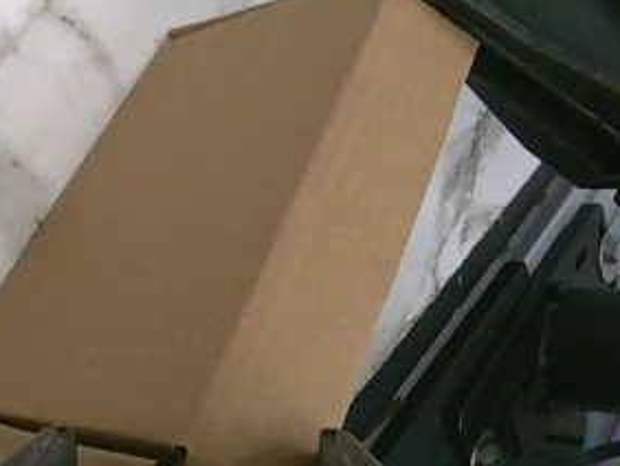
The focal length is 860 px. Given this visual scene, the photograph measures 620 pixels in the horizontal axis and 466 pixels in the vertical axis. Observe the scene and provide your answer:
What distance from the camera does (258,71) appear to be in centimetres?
20.7

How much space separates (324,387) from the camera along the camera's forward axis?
15.6 cm

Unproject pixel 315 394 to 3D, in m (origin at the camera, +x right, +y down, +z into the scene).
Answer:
(0.001, 0.029, 0.154)

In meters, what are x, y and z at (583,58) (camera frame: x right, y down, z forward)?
(0.061, -0.039, 0.207)

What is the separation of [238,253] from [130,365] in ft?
0.097

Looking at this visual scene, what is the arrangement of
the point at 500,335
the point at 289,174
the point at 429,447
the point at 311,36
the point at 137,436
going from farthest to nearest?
the point at 500,335 → the point at 429,447 → the point at 311,36 → the point at 289,174 → the point at 137,436

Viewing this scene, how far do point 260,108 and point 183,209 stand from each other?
2.9cm

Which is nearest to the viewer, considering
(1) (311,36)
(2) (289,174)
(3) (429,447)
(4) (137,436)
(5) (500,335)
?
(4) (137,436)

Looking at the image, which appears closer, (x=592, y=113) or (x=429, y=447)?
(x=592, y=113)

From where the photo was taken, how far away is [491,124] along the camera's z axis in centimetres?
42.2

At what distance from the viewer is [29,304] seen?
19.4 centimetres

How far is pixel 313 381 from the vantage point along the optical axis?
0.155 meters

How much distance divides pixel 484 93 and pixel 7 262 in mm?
130

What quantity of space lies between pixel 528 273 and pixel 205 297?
12.55 inches

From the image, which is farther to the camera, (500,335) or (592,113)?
(500,335)

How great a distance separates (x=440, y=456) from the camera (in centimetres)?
38.2

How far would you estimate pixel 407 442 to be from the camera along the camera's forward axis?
36.2cm

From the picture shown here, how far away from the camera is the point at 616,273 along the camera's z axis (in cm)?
53.8

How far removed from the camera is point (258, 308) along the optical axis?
6.06 inches

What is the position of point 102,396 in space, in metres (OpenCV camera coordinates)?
(-0.039, 0.031, 0.158)

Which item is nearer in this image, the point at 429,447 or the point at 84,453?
the point at 84,453

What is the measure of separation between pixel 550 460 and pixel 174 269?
0.337m

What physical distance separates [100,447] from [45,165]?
0.092m
